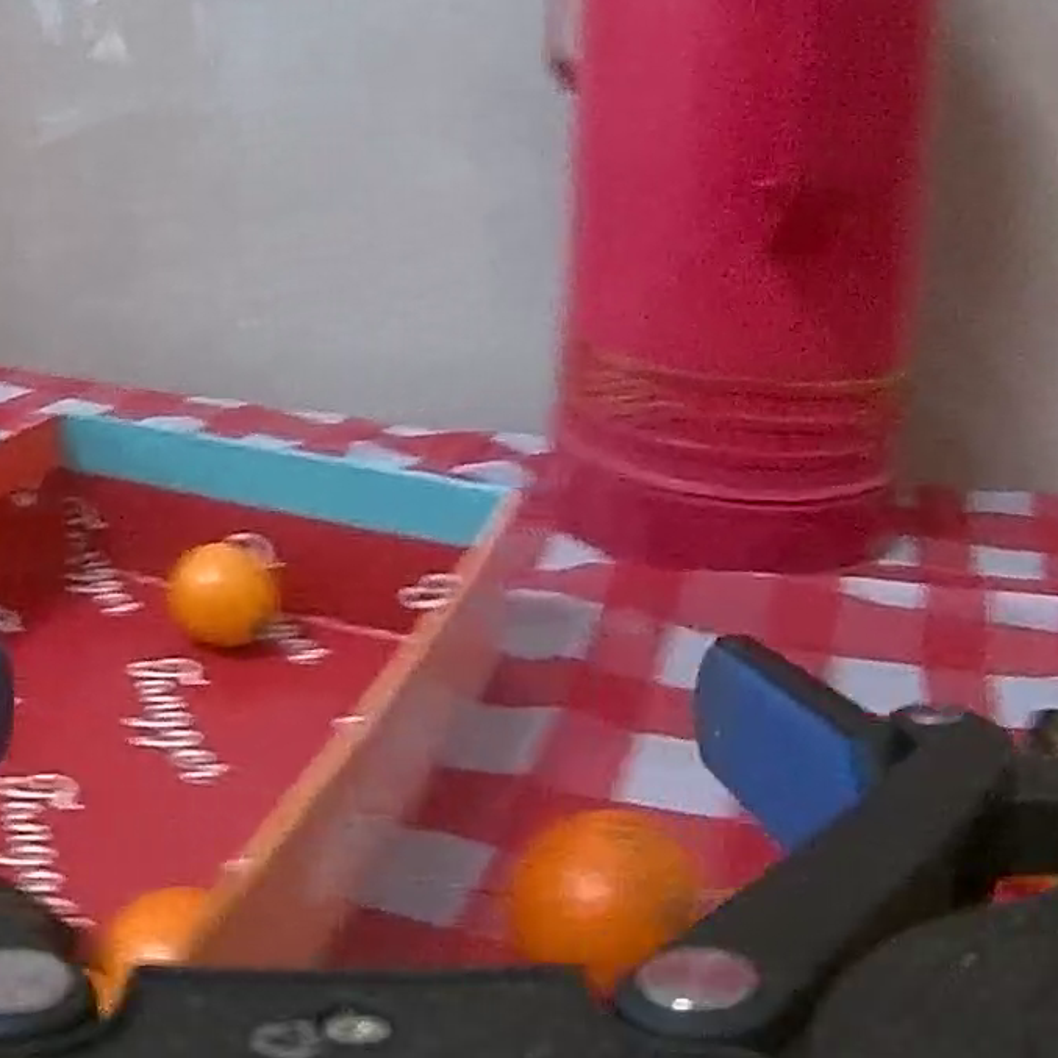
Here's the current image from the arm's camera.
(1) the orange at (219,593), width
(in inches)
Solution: 1.4 in
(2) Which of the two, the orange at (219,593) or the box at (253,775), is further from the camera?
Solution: The orange
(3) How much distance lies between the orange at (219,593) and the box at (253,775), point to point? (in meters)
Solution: 0.068 m
